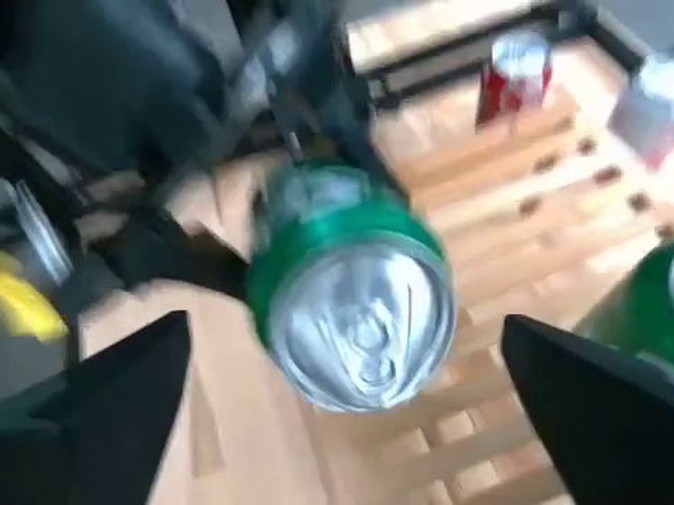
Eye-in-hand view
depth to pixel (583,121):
13.6 inches
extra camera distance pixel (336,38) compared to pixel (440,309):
1.5 inches
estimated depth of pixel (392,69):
24.7 inches
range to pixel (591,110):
21.9 inches
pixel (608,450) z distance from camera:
3.0 inches
